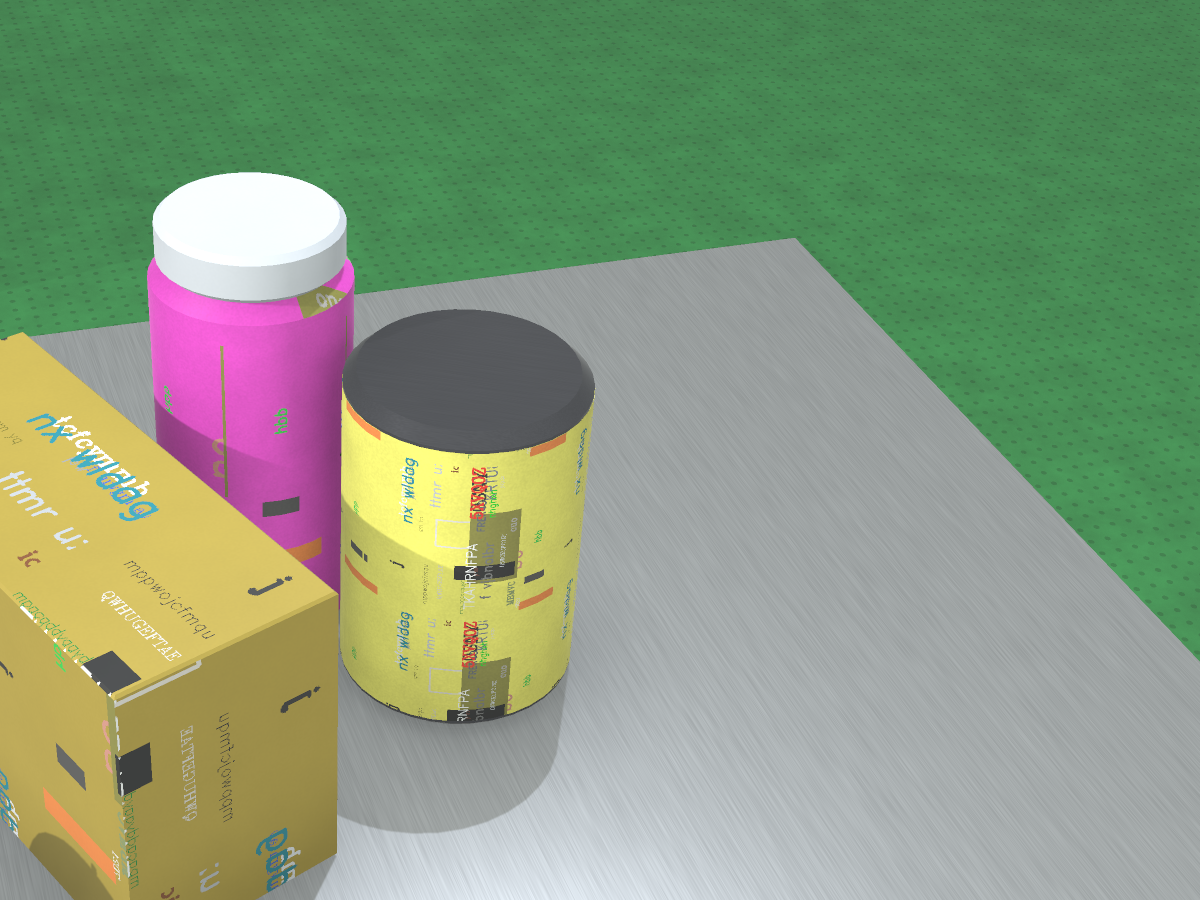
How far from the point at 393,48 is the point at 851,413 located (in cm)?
243.2

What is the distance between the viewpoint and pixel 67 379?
57.5 cm

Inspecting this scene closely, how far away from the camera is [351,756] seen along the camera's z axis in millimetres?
593

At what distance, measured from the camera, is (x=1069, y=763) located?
0.616 metres

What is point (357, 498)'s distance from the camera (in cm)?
57.3

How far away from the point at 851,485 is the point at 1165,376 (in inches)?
72.05

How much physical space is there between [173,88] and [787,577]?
7.867ft

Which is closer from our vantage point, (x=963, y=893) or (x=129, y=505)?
(x=129, y=505)

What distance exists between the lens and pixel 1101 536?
7.088 feet

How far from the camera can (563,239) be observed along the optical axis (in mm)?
2619

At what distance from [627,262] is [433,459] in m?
0.327

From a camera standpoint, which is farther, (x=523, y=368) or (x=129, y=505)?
(x=523, y=368)

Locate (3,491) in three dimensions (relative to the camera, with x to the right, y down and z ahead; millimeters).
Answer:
(-160, 11, 528)

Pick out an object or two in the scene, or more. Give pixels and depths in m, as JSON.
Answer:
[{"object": "can", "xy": [461, 512], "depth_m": 0.557}]

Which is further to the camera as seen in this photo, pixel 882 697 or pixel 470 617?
pixel 882 697

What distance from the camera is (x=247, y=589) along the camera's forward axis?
503 mm

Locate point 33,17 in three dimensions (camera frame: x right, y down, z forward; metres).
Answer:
(-0.886, -0.677, 3.073)

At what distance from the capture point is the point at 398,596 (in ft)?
1.900
